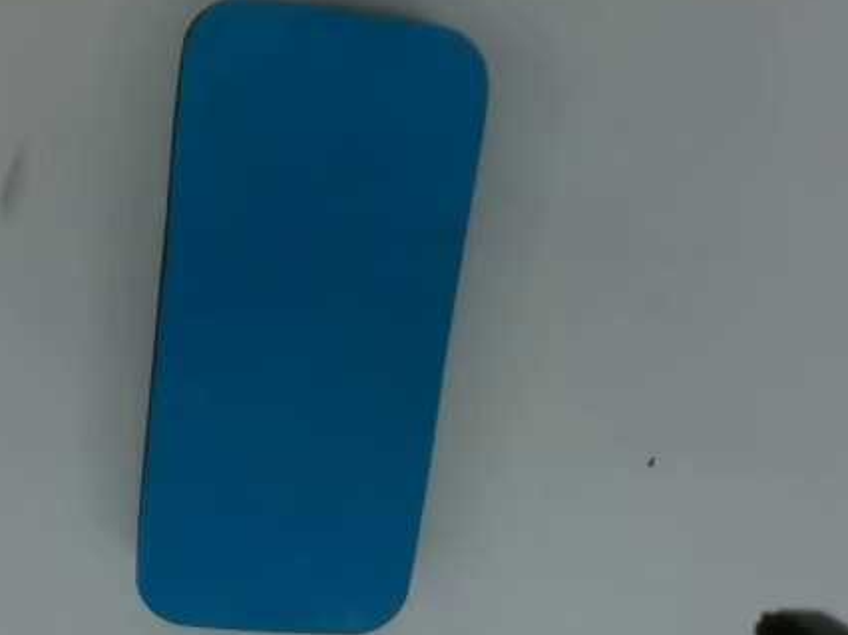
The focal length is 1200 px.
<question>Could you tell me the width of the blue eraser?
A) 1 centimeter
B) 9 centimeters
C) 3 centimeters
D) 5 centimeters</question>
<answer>D)</answer>
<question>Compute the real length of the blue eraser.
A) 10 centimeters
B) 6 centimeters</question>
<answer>A)</answer>
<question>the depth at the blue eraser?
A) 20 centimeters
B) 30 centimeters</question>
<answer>A)</answer>
